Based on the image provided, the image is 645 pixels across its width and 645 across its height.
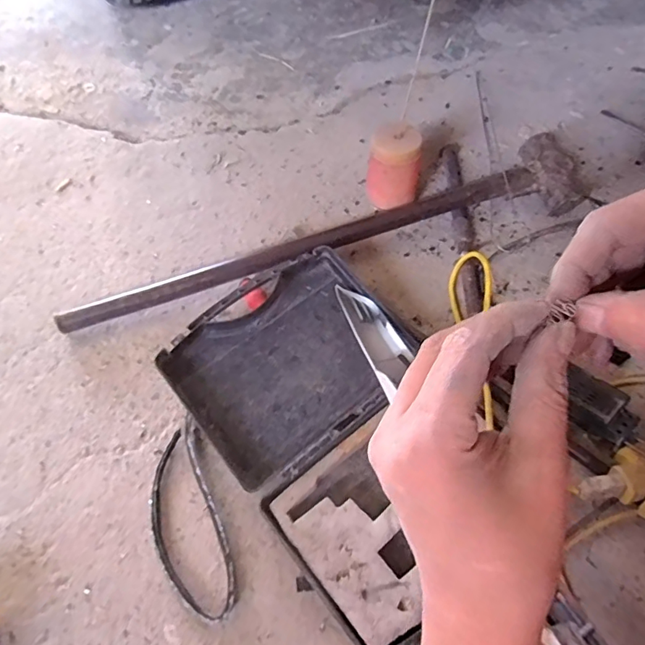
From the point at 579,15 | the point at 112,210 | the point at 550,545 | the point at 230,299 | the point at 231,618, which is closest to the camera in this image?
the point at 550,545

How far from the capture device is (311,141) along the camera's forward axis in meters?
0.97

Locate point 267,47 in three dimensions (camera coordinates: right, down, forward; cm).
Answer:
(-12.9, -64.1, 113.5)

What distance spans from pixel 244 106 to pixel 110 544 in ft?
2.85

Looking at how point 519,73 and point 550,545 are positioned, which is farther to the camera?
point 519,73

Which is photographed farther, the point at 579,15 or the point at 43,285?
the point at 579,15

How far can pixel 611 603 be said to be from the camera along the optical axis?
54.4cm

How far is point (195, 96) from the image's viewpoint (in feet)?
3.52

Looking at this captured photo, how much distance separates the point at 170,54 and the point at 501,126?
77.2cm

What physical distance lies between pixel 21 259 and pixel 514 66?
105.5 cm

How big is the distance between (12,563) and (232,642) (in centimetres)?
28.7

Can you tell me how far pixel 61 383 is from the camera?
2.331 ft

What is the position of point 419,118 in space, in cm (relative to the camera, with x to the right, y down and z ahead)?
(19.6, -41.4, 98.7)

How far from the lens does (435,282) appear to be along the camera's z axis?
787 mm

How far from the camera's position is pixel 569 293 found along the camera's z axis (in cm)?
21.3

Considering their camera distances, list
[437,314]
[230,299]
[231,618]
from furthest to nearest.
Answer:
[437,314]
[230,299]
[231,618]

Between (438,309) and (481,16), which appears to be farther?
(481,16)

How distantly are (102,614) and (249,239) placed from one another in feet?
1.88

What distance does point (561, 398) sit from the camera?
0.19 m

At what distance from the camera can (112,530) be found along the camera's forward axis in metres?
0.60

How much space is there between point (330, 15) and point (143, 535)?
1.18 metres

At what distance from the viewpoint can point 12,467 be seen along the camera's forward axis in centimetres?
65.2

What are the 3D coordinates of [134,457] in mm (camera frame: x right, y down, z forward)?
(-249, 179, 648)
